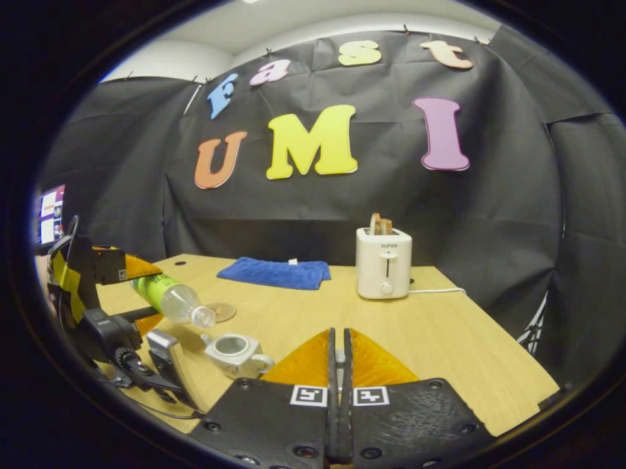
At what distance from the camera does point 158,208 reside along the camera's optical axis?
1065mm

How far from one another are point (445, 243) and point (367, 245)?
0.36 metres

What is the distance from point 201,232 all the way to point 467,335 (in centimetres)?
116.3

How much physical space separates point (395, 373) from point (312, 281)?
545mm

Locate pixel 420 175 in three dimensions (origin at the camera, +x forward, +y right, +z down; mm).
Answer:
(595, 330, -221)

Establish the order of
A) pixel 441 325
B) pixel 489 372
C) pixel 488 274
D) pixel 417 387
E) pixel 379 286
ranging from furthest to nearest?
pixel 488 274 > pixel 379 286 > pixel 441 325 > pixel 489 372 > pixel 417 387

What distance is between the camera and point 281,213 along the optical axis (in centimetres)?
82.1

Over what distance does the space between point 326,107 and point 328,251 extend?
64.4 centimetres

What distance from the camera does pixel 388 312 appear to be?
1.311 ft

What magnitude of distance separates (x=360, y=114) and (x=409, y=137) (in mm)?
203

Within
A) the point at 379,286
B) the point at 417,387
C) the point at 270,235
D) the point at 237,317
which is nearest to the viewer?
the point at 417,387

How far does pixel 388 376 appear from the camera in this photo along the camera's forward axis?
2.86 inches

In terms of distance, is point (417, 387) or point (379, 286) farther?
point (379, 286)

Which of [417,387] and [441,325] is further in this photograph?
[441,325]

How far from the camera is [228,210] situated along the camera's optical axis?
3.015ft

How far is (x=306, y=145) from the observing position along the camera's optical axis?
752 millimetres

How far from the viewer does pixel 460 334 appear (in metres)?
0.27

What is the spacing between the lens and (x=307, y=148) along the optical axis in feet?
2.47

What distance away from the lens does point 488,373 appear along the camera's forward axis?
15.0 centimetres

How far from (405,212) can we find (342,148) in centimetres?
33.0

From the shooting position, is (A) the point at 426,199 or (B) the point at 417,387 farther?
(A) the point at 426,199

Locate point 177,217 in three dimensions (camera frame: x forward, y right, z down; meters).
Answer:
(1.084, -0.811, -0.133)

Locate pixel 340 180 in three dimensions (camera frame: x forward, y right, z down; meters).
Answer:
(0.717, 0.090, -0.215)
